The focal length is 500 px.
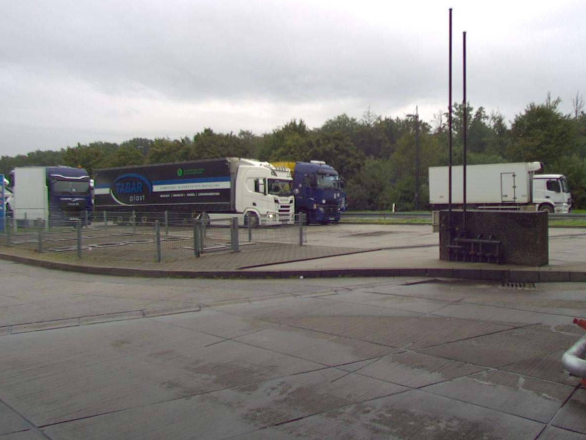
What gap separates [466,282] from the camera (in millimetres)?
9091

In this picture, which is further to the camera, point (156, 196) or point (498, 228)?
point (156, 196)

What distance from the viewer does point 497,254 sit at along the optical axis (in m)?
9.57

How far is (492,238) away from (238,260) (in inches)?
218

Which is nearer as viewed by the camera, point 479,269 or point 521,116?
point 479,269

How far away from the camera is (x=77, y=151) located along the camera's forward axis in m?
79.3

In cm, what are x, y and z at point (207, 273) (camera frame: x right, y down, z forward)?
(-167, 100, 1003)

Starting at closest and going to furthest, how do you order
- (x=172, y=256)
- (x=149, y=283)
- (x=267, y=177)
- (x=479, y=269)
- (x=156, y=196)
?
(x=479, y=269)
(x=149, y=283)
(x=172, y=256)
(x=267, y=177)
(x=156, y=196)

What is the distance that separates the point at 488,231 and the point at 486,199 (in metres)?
27.9

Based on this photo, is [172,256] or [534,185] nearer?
[172,256]

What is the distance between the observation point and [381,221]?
32.4 m

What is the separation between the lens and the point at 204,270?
33.9 feet

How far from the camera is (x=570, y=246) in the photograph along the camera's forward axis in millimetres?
14675

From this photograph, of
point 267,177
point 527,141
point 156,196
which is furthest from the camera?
point 527,141

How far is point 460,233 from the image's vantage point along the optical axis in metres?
10.2

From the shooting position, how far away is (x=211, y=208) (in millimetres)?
30780

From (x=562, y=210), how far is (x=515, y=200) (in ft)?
10.3

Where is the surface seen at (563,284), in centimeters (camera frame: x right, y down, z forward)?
(467, 110, 824)

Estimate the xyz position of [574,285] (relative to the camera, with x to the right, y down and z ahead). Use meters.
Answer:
(4.74, 1.08, 8.03)

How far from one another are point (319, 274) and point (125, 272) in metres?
4.21

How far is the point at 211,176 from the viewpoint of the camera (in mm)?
30426

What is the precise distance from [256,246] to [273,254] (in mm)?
2161

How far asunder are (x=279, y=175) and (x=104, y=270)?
1882 cm
